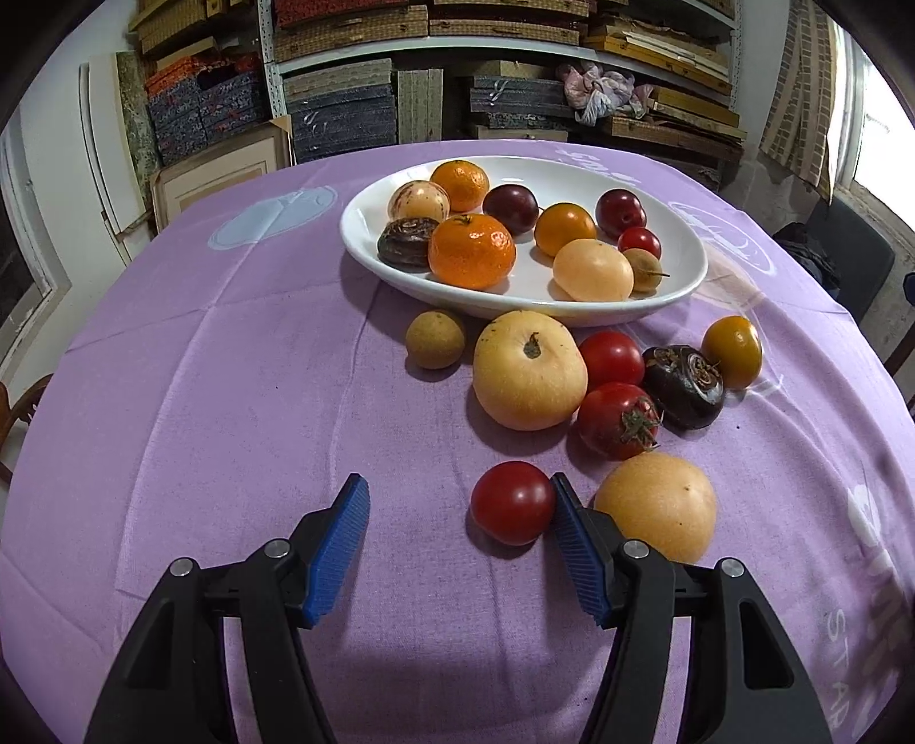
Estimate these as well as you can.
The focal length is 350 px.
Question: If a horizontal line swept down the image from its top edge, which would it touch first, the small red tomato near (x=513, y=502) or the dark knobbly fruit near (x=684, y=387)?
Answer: the dark knobbly fruit

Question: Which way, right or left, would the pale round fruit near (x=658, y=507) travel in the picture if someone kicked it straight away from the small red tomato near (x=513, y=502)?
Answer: right

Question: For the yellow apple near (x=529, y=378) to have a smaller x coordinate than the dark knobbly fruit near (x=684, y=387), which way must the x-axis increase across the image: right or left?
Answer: right

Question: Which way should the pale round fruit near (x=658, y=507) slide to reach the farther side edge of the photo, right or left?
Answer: left

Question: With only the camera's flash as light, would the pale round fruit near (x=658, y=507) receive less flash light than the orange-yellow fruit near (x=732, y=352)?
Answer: no

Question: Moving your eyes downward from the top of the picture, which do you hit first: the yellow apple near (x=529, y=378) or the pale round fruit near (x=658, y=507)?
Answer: the yellow apple

